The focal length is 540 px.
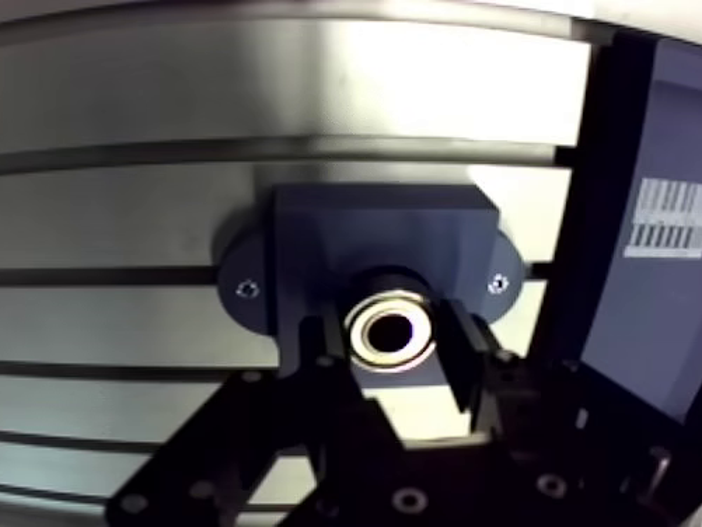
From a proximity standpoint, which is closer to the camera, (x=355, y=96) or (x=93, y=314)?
(x=355, y=96)

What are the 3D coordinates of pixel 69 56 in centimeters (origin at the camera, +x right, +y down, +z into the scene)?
(-9.5, -7.2, 15.6)

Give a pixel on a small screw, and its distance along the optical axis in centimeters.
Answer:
(250,290), 19.8 centimeters

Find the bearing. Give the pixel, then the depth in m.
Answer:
[393, 328], 0.181 m

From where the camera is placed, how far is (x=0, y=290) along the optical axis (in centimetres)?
19.4

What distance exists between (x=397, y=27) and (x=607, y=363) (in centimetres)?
18.4

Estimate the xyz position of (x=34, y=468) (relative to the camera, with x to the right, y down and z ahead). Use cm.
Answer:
(-17.5, 11.6, 24.7)

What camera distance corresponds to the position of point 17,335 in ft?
0.674

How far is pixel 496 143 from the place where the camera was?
196 mm

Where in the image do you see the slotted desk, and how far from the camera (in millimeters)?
(126,100), 166 millimeters

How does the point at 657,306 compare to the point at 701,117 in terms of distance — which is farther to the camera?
the point at 657,306

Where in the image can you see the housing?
(372, 231)

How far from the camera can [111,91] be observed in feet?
0.538

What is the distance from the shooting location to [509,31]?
0.558 feet

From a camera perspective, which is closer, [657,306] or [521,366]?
[521,366]

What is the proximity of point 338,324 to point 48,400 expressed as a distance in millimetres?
163

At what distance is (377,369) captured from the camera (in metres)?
0.181

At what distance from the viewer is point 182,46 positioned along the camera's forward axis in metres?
0.161

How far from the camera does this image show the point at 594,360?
238mm

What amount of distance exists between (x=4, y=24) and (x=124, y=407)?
17.6cm

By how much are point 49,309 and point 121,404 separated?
58 millimetres
